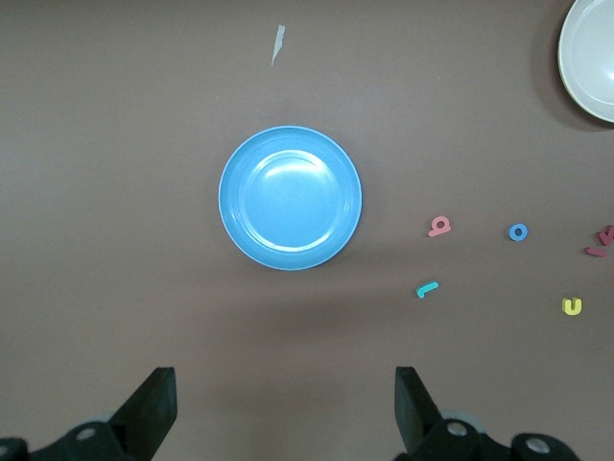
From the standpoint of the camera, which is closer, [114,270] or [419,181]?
[419,181]

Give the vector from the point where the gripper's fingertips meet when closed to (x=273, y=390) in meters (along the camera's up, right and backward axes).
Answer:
(-0.181, -0.046, -0.416)

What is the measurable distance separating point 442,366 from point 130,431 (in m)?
0.538

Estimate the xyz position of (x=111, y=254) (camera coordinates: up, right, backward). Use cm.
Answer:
(-3.0, -29.9, -55.7)

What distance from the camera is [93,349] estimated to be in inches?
22.88

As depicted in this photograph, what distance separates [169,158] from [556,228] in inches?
22.24

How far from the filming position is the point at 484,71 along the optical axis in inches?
19.71

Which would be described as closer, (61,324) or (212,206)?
(212,206)

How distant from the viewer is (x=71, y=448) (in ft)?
0.321

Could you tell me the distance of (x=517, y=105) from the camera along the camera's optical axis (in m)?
0.505

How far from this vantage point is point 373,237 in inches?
21.22

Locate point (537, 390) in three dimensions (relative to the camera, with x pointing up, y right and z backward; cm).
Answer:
(-23.9, 34.9, -56.5)

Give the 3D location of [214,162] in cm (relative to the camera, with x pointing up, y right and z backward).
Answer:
(10.3, -13.7, -53.2)

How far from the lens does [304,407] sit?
58.3 cm

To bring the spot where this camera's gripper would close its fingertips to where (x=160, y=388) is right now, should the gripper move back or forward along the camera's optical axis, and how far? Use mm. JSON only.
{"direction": "back", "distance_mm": 29}

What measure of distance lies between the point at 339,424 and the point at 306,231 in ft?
1.021

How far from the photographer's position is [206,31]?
1.661 ft

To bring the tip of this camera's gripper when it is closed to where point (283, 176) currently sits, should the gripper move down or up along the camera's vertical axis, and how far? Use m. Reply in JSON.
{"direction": "up", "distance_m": 0.145}

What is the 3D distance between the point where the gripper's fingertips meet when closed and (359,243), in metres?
0.389

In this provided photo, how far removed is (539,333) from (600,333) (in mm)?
88

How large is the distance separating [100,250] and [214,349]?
22.8cm

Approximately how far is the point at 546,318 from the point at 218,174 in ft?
1.731

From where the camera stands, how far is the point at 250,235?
1.756 ft

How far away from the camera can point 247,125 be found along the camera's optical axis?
20.58 inches
